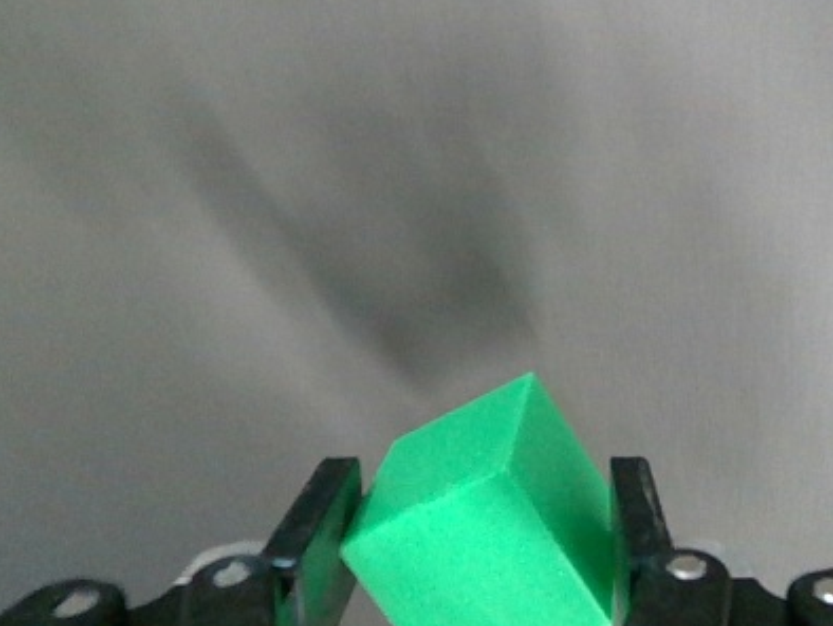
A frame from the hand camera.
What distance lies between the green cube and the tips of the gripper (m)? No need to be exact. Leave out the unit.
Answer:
0.03
